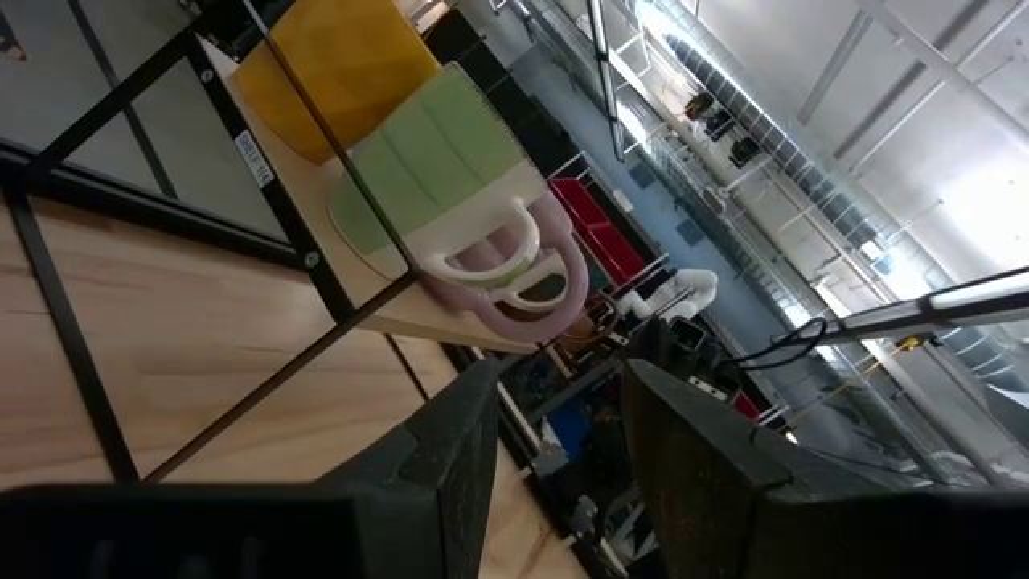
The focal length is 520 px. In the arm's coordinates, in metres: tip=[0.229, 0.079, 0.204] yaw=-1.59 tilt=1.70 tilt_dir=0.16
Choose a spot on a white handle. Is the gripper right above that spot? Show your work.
White handle: pixel (494, 279)
Going straight down, the gripper lands: below the image
Error right in the image ≈ -0.018 m
Error up in the image ≈ 0.163 m
Image right, in the arm's axes = (cos(yaw), sin(yaw)) = (cos(-1.59), sin(-1.59)) = (-0.019, -1.000)
Image up, in the arm's axes = (-sin(yaw), cos(yaw)) = (1.000, -0.019)
Move = error right * image right + error up * image up = -0.018 * (-0.019, -1.000) + 0.163 * (1.000, -0.019) = (0.163, 0.015) m
Goal = tip + move = (0.229, 0.079) + (0.163, 0.015) = (0.392, 0.094) m
Distance to move = sqrt(0.163^2 + 0.015^2) = 0.164 m
Lined up (within 0.02 m)? 0.164 >= 0.02, so no
